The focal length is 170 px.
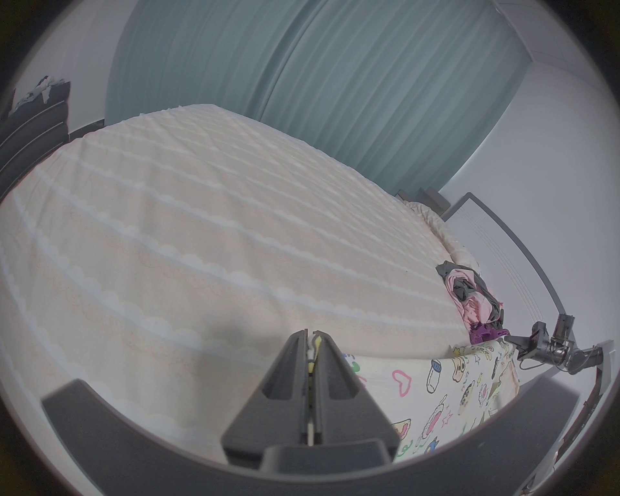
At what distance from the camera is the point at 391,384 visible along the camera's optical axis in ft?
0.429

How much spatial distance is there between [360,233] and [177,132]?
57.1 cm

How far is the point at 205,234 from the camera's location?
193mm

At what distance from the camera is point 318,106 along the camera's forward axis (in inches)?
36.21

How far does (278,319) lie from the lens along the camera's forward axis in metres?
0.171

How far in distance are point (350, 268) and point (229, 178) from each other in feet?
0.938

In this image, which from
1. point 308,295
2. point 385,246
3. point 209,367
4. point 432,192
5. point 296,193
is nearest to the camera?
point 209,367

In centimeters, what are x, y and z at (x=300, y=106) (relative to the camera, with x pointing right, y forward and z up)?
(-5.6, 91.7, 94.4)

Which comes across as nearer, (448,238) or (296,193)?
(296,193)

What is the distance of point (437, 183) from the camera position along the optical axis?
134.6cm

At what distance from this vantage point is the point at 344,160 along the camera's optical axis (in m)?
1.188

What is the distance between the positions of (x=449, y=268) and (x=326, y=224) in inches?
22.15

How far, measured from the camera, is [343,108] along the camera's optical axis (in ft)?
3.047

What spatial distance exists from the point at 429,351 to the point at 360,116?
1.333m

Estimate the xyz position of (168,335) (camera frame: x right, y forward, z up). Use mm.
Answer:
(-119, 107, -75)

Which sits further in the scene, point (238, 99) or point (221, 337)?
point (238, 99)

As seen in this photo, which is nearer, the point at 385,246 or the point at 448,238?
the point at 385,246

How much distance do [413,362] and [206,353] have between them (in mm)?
236

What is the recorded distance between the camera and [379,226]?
50.7cm

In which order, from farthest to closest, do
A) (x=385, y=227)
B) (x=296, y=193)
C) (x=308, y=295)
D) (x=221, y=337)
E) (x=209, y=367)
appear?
(x=385, y=227)
(x=296, y=193)
(x=308, y=295)
(x=221, y=337)
(x=209, y=367)

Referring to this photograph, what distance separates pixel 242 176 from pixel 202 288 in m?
0.258

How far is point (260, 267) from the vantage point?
8.01 inches

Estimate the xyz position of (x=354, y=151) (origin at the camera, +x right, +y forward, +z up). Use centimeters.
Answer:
(34.7, 114.2, 72.7)
